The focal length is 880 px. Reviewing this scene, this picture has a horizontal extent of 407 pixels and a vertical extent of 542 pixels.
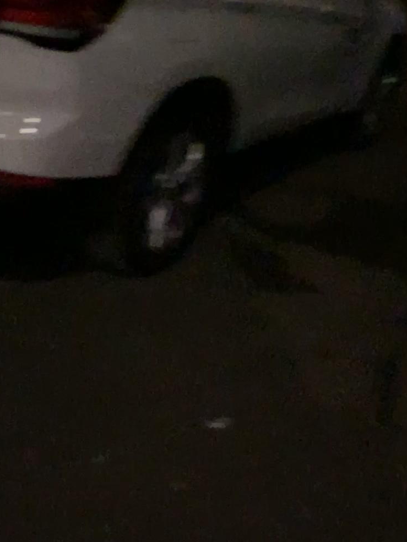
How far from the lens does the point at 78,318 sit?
2814 millimetres

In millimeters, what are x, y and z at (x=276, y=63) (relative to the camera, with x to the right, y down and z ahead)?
(283, -805, 3383)

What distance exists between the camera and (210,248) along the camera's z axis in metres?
3.53

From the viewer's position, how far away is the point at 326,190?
4.41m

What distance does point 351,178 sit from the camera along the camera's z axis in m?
4.66

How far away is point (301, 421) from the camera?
252 centimetres

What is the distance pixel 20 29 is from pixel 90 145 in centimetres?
37

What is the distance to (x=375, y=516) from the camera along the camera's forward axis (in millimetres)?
2196

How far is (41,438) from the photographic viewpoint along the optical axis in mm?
2229

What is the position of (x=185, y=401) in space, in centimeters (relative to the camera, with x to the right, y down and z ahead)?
(-5, 37, 251)

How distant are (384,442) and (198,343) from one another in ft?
2.19

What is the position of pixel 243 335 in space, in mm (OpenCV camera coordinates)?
(133, 212, 2925)

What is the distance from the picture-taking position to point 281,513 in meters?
2.14

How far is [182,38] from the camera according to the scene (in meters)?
2.76
